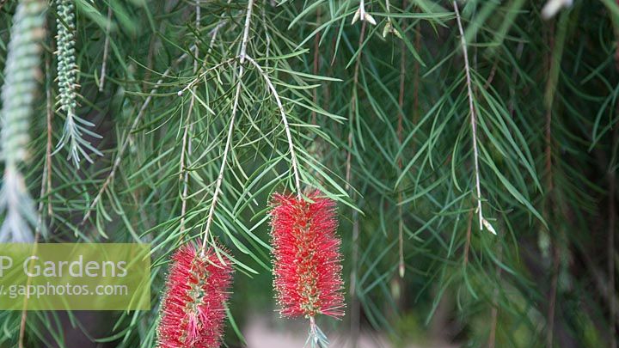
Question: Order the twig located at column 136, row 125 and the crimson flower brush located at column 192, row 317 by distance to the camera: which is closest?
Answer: the crimson flower brush

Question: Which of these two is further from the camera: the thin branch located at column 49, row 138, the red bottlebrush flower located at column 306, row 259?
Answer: the thin branch

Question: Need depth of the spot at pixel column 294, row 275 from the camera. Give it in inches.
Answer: 24.1 inches

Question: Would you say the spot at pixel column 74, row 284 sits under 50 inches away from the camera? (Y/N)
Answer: Y

